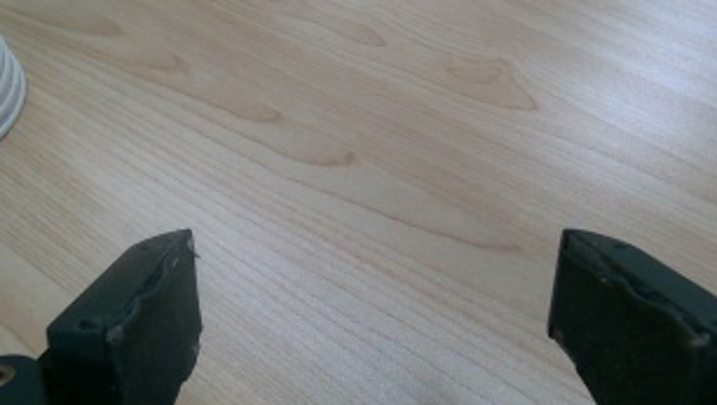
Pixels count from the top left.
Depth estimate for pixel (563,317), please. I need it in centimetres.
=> Approximately 9 cm.
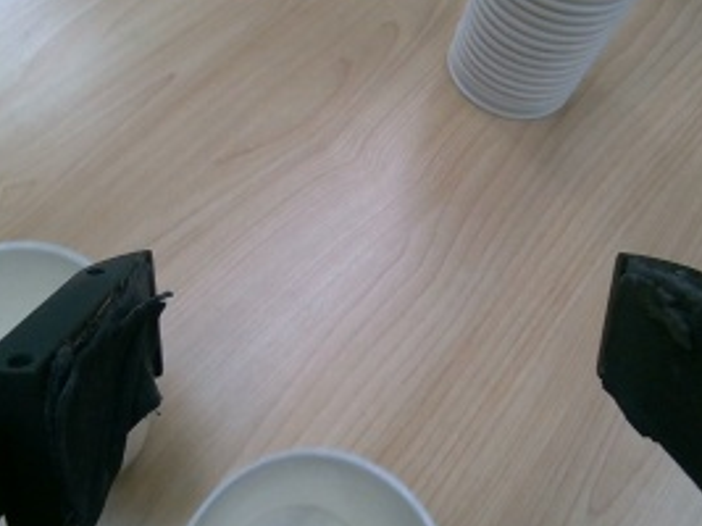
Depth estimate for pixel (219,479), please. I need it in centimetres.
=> Approximately 21 cm.
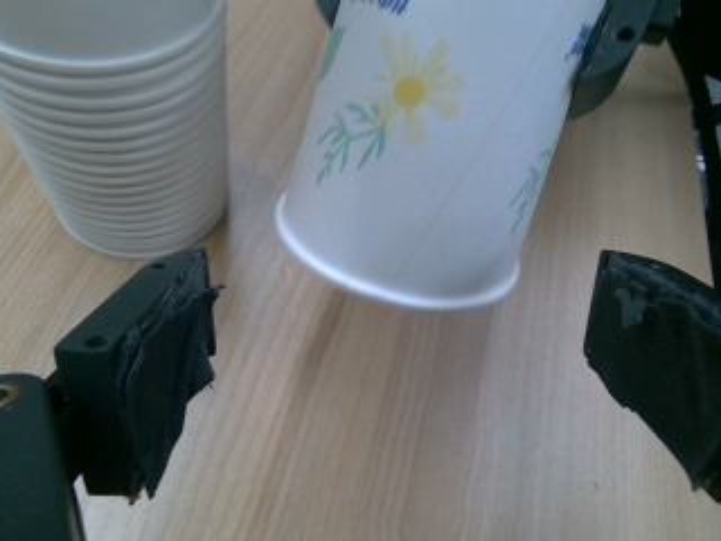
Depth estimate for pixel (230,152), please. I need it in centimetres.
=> Approximately 23 cm.
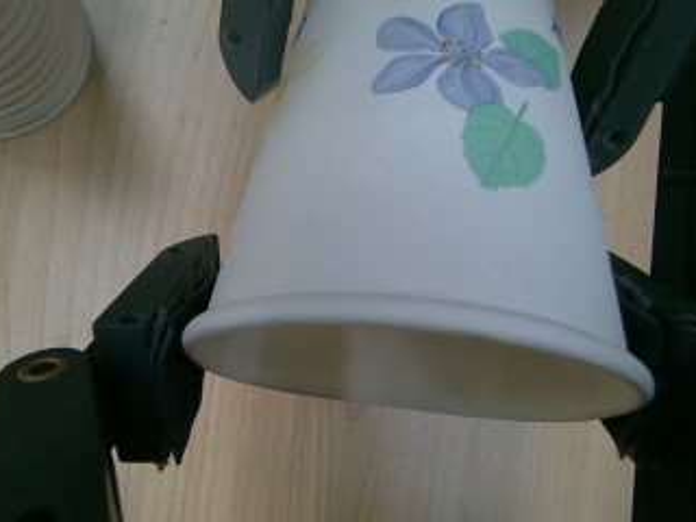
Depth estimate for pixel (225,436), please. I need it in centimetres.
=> Approximately 17 cm.
